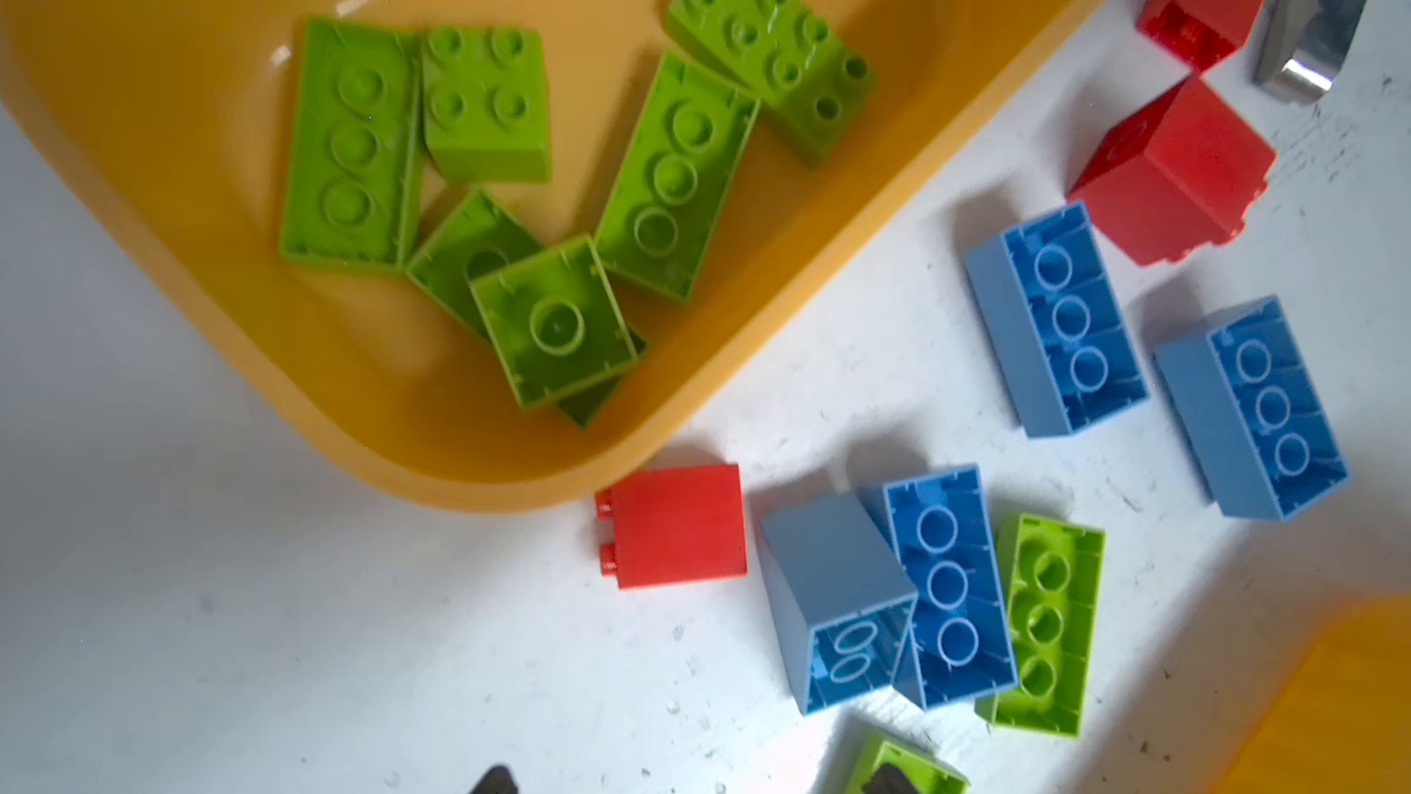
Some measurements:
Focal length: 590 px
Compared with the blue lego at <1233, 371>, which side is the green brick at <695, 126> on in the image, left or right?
Left

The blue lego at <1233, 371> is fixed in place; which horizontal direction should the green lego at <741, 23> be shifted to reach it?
Right

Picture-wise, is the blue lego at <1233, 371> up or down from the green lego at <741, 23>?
Down

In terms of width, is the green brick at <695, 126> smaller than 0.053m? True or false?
True

